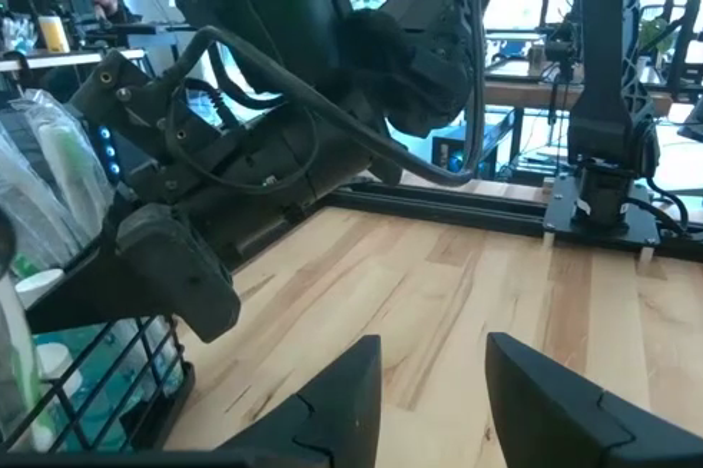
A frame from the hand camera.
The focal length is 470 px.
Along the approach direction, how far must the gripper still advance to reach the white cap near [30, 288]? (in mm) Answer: 113
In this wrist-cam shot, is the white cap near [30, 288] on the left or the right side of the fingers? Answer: left
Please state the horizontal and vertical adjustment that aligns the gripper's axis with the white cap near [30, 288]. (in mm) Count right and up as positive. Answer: -192, -35
